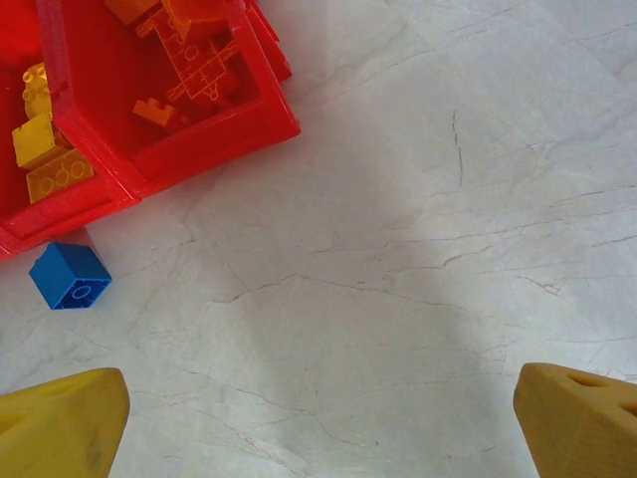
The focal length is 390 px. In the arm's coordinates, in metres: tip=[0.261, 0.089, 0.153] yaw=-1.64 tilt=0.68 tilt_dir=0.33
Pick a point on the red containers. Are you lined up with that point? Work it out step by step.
Red containers: pixel (213, 138)
Spot straight below the gripper: (394, 338)
Offset right in the image ~ -0.094 m
Offset up in the image ~ 0.118 m
Image right, in the arm's axes = (cos(yaw), sin(yaw)) = (cos(-1.64), sin(-1.64)) = (-0.069, -0.998)
Image up, in the arm's axes = (-sin(yaw), cos(yaw)) = (0.998, -0.069)
Move = offset right * image right + offset up * image up = -0.094 * (-0.069, -0.998) + 0.118 * (0.998, -0.069) = (0.124, 0.086) m
New position = tip + move = (0.261, 0.089) + (0.124, 0.086) = (0.385, 0.175) m
Length of the move = sqrt(0.124**2 + 0.086**2) = 0.151 m
Lined up (within 0.02 m)? 0.151 >= 0.02, so no
